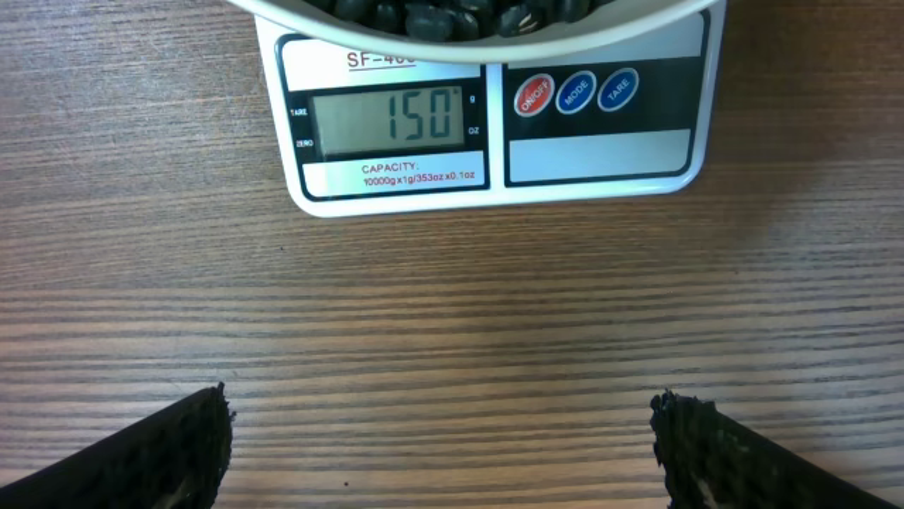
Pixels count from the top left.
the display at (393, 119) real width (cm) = 2
